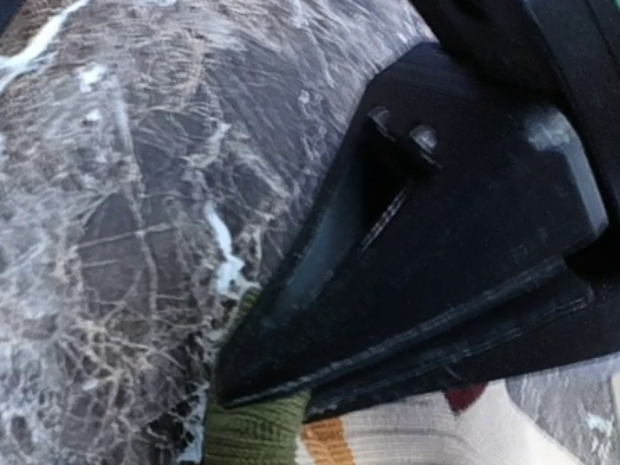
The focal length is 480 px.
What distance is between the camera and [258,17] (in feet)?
0.650

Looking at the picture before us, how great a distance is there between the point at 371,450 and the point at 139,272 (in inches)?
3.01

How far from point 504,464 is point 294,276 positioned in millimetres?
120

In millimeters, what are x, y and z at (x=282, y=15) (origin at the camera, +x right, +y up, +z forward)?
(-12, 103, 211)

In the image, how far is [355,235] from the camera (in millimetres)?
102

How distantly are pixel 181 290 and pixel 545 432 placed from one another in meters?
0.172

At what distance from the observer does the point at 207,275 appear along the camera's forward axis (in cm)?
12.1

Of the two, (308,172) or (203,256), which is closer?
(203,256)

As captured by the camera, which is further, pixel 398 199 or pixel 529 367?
pixel 398 199

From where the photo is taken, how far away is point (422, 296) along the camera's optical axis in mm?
68

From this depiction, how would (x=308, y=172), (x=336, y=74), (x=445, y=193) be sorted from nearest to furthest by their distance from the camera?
(x=445, y=193), (x=308, y=172), (x=336, y=74)

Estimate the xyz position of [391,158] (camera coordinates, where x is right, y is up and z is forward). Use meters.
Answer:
(0.018, 0.016, 0.100)

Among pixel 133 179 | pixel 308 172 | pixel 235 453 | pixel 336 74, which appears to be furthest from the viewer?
pixel 336 74

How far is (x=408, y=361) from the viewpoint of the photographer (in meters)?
0.081

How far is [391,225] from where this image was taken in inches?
2.77

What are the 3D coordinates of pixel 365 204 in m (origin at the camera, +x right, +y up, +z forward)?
(0.012, 0.006, 0.101)

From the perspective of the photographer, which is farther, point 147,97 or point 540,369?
point 147,97

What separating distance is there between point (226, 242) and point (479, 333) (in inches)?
3.00

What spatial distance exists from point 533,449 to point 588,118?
16.6cm

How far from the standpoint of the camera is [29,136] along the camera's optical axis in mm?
107

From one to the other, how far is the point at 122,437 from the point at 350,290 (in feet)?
0.193

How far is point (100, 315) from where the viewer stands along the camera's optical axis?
0.324ft

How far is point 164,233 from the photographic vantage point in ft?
0.391
